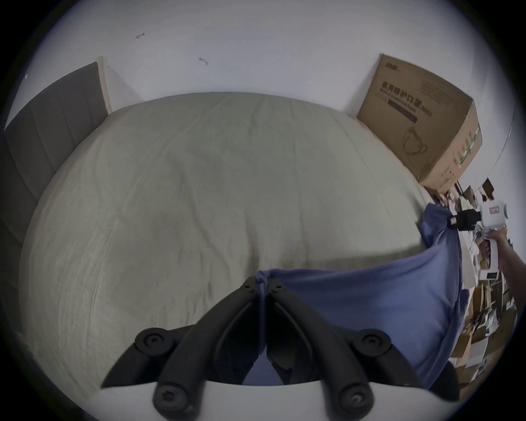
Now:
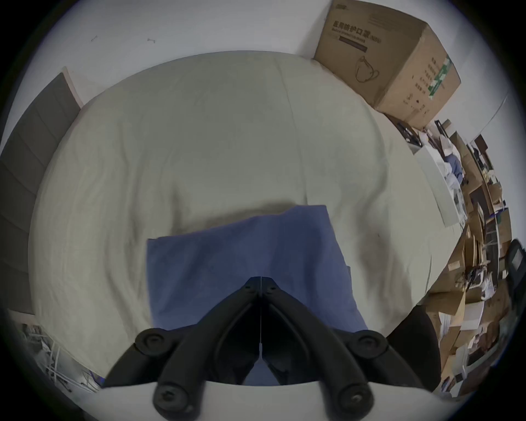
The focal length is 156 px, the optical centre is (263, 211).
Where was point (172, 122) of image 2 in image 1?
[275, 200]
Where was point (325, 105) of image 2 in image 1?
[397, 192]
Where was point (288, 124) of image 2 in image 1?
[387, 224]
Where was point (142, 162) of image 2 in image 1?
[247, 264]
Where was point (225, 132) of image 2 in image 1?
[347, 235]
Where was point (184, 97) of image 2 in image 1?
[273, 157]
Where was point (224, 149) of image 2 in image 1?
[353, 260]
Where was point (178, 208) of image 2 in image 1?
hidden
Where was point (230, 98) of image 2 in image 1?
[330, 177]
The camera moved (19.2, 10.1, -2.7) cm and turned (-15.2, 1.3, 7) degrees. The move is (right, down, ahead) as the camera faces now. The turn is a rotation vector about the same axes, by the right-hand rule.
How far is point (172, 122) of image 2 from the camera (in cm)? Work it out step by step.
In image 1: (275, 200)
Lens distortion: too large to triangulate
Estimated depth ≈ 24.8 cm
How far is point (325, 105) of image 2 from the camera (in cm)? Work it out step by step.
In image 1: (397, 192)
Lens distortion: too large to triangulate
Estimated depth ≈ 33.5 cm
